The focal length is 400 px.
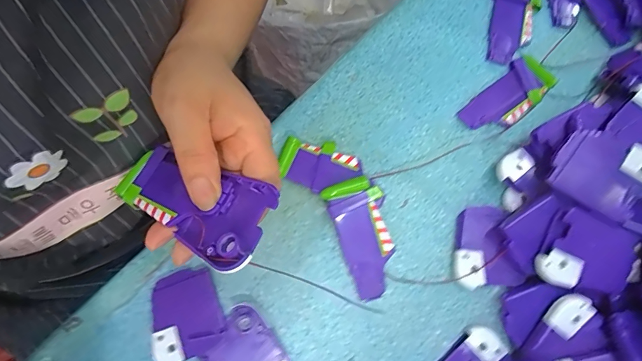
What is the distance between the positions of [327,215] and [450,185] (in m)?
0.105

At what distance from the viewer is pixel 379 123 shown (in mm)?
347

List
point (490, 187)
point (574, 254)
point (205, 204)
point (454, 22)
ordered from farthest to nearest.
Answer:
point (454, 22)
point (490, 187)
point (574, 254)
point (205, 204)

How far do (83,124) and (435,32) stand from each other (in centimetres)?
30.3

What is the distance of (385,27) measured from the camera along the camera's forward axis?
0.373 meters

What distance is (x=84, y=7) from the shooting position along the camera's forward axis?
21.8 centimetres

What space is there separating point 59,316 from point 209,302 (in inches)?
9.39

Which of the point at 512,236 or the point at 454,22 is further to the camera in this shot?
the point at 454,22

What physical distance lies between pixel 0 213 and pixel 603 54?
49.6cm

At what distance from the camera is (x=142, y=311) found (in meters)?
0.300

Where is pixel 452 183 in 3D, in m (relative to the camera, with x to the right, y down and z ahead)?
(0.108, 0.003, 0.332)

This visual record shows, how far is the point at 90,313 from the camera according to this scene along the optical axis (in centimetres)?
30.0

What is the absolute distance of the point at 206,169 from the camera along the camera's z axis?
0.744 ft

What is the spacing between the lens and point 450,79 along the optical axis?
36.1 cm

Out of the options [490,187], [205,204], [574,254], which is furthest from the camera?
[490,187]

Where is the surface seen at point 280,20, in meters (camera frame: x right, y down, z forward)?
(-0.075, -0.296, 0.746)

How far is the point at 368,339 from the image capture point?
0.976ft

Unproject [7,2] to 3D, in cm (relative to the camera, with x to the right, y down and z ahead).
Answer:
(-13.9, -7.9, 18.0)

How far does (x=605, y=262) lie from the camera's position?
281 millimetres

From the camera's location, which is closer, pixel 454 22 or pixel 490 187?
pixel 490 187

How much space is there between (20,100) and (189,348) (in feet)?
0.614

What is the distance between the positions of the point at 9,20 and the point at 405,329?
11.75 inches

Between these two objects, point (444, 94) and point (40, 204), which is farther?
point (444, 94)
